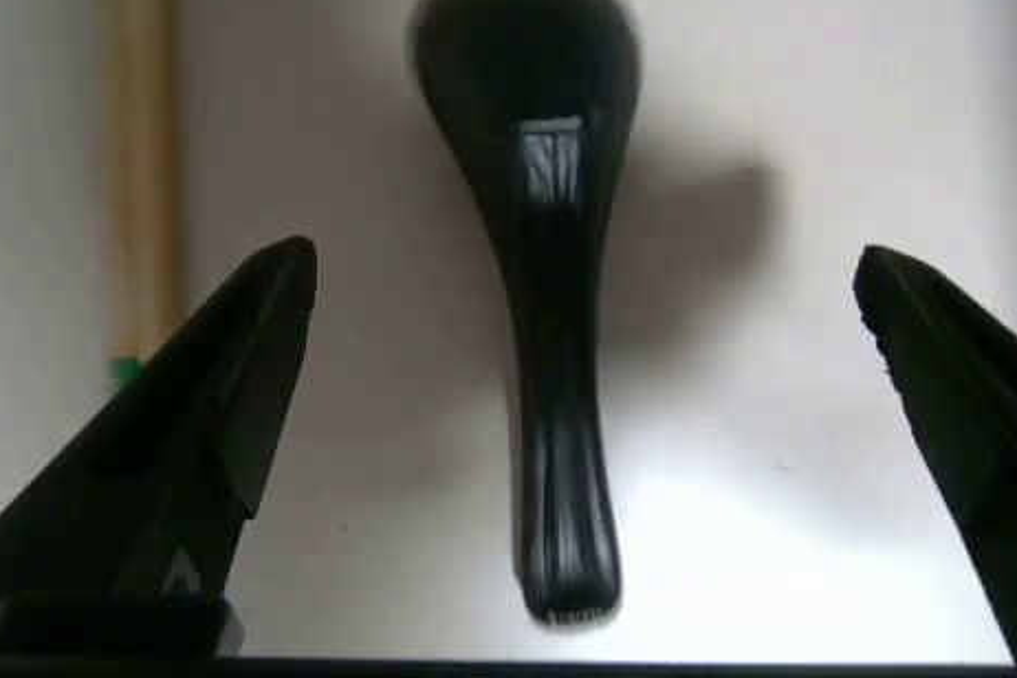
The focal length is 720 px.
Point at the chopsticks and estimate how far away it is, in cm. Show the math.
Pixel: (135, 106)
Opposite edges: (109, 126), (179, 124)
Size in the image = √((179 - 109)² + (126 - 124)²) = 70 px
Actual size ≈ 1.5 cm
Distance = focal length × actual size / size in the image = 720 × 1.5 / 70 = 15.4 cm
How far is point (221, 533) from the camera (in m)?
0.088
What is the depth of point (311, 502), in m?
0.176
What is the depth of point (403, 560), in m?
0.179
